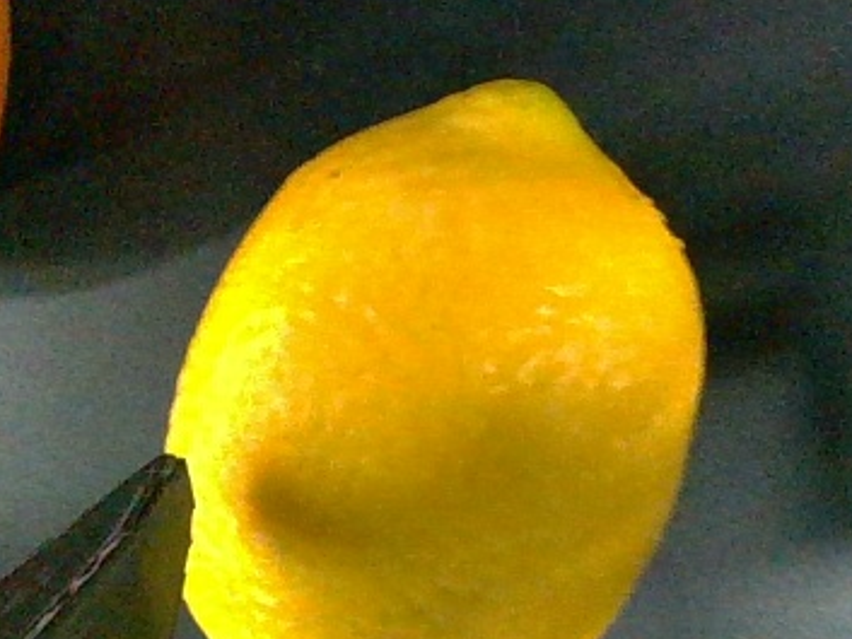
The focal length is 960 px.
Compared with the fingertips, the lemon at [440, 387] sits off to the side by 1.4cm to the left.
